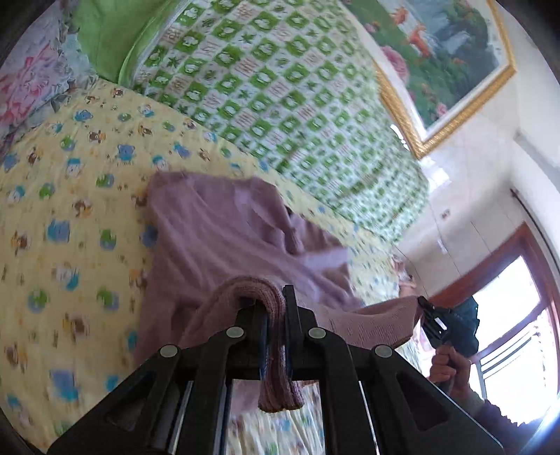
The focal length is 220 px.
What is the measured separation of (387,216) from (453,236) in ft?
5.12

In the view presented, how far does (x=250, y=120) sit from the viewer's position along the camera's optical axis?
1.353 ft

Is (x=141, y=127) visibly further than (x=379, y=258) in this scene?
No

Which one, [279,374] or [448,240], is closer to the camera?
[279,374]

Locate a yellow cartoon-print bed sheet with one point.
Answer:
(63, 217)

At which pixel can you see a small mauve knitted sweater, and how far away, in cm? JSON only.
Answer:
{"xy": [217, 238], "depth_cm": 30.4}

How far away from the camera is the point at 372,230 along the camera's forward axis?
79.6cm

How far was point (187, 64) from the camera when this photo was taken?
0.28 meters

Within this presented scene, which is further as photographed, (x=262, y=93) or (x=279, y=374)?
(x=262, y=93)

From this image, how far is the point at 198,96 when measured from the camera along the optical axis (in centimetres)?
34.1

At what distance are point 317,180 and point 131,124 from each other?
18.65 inches

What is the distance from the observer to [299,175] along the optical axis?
55.7 cm

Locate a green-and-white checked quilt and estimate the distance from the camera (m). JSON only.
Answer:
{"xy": [280, 81], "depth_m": 0.344}

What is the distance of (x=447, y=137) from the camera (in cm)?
74.9

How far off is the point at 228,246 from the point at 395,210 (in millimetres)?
726

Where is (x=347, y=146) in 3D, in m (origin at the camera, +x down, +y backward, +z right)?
(-0.229, -0.505, 0.185)

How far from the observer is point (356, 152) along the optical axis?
1.733 ft

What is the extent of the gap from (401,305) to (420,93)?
2.841ft

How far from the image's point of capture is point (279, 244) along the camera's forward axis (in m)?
0.39

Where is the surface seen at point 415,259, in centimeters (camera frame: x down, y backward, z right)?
(28.3, -204.6, 157.8)
